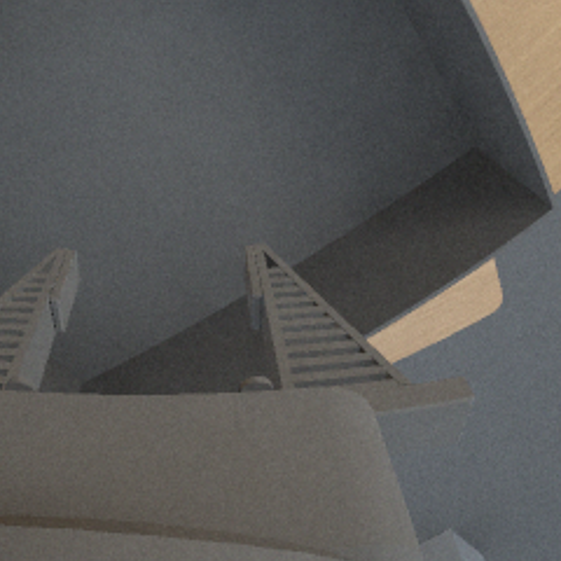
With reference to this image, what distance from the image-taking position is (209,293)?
33.8 centimetres

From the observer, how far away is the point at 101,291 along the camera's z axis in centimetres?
32.7

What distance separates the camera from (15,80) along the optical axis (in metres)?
0.251

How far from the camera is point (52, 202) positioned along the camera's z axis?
29.1 cm

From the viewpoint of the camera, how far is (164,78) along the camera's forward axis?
263 mm
